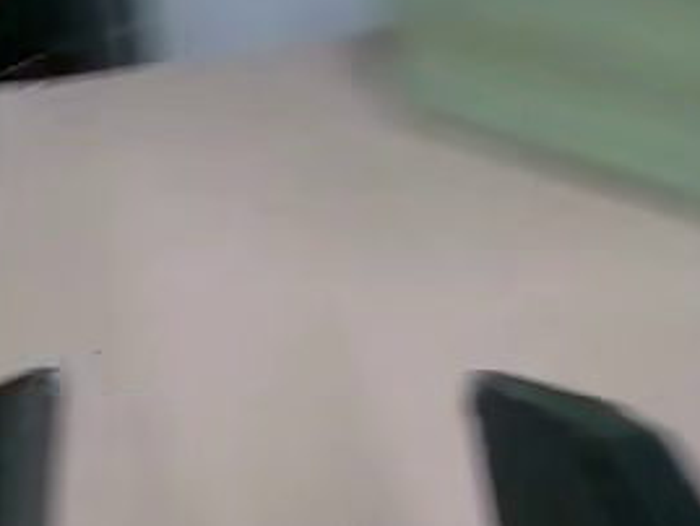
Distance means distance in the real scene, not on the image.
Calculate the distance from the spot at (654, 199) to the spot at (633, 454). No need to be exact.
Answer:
About 13 in, straight-line.
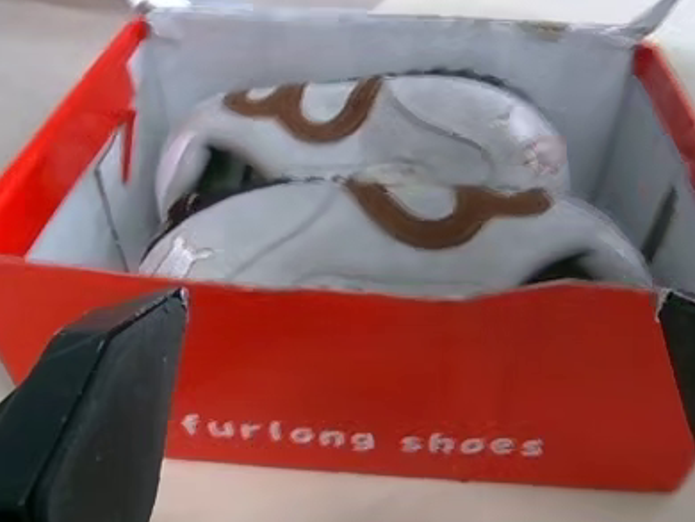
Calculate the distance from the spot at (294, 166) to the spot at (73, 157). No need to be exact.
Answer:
About 3 in, straight-line.
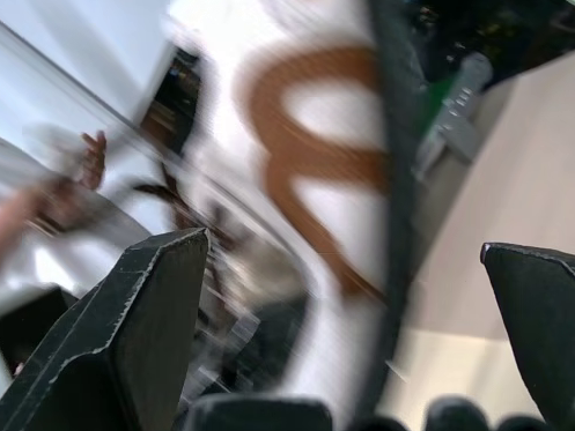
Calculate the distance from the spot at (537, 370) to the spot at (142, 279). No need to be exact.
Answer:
About 3 in, straight-line.
